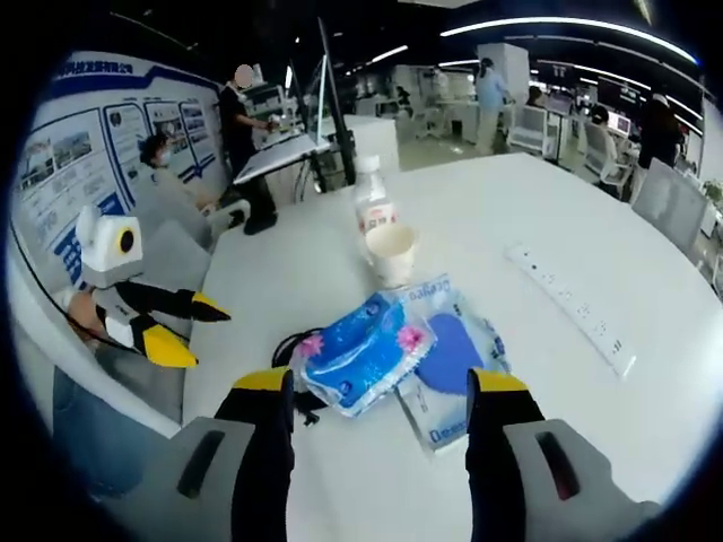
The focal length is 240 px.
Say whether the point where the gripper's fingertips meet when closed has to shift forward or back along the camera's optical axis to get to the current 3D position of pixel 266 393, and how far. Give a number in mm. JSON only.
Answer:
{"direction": "back", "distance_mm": 53}

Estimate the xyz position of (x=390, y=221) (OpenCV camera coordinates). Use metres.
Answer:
(0.021, -0.060, 0.343)

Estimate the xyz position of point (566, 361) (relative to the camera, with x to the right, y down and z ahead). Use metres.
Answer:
(0.236, 0.122, 0.207)

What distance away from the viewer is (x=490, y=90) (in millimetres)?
2389

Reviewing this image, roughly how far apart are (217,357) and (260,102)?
17.022 feet

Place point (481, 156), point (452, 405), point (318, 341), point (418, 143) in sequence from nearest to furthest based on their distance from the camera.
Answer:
1. point (452, 405)
2. point (318, 341)
3. point (481, 156)
4. point (418, 143)

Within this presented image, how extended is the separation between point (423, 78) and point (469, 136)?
5.898 ft

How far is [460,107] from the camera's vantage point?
3.504 m

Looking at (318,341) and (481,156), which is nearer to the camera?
(318,341)

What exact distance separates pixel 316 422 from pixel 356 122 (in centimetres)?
233.9

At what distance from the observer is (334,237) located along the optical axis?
48.2 centimetres

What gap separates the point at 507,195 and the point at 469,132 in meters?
3.953

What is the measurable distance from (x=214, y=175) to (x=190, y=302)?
13.757 feet

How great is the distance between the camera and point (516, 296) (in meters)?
0.301

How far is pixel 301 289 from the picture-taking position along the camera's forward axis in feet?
1.247

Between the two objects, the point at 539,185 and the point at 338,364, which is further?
the point at 539,185

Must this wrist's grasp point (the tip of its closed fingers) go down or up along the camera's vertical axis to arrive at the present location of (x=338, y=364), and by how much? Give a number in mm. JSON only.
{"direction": "down", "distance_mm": 44}

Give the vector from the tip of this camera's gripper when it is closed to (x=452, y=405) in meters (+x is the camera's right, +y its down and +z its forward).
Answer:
(0.066, 0.090, 0.075)

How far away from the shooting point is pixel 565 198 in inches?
19.52

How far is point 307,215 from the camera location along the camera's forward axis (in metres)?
0.584

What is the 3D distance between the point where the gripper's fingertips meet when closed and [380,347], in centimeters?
12.1

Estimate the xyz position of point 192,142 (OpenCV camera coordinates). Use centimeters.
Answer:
(-277.5, -182.4, 246.8)

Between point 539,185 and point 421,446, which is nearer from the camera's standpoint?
point 421,446

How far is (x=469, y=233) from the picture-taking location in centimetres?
43.0

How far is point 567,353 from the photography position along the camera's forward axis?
0.214 m

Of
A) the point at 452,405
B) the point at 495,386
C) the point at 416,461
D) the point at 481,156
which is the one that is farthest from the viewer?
the point at 481,156

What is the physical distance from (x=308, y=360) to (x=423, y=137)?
16.403 ft
